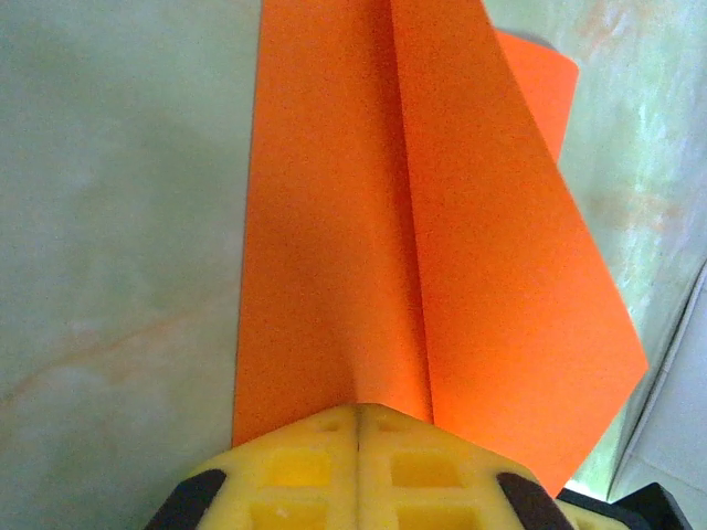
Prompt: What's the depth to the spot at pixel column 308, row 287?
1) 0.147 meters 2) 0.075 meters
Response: 2

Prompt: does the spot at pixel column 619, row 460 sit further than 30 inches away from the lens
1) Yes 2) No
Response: 2

